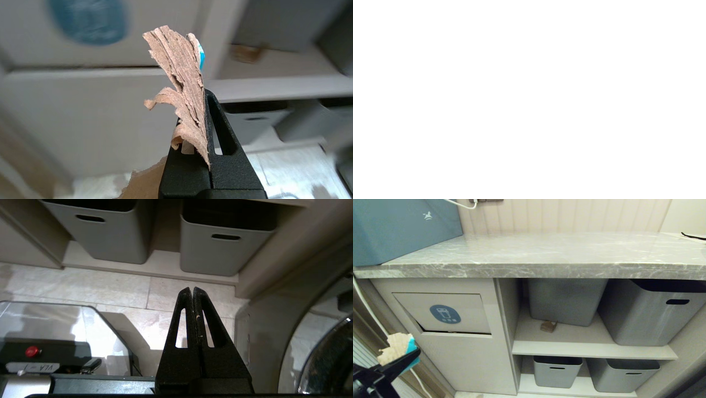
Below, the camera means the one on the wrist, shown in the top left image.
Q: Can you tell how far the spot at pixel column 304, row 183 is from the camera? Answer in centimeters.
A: The spot at pixel column 304, row 183 has a depth from the camera of 86.2 cm.
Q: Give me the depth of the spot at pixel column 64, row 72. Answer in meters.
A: From the lens, the spot at pixel column 64, row 72 is about 0.348 m away.
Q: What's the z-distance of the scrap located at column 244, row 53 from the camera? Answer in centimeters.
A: From the viewpoint of this photo, the scrap located at column 244, row 53 is 60.8 cm away.
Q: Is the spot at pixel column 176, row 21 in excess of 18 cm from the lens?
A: yes
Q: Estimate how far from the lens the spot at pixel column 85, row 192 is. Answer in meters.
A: The spot at pixel column 85, row 192 lies at roughly 0.738 m from the camera.
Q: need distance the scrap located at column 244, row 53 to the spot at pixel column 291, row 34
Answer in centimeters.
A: The straight-line distance between the scrap located at column 244, row 53 and the spot at pixel column 291, row 34 is 14.6 cm.
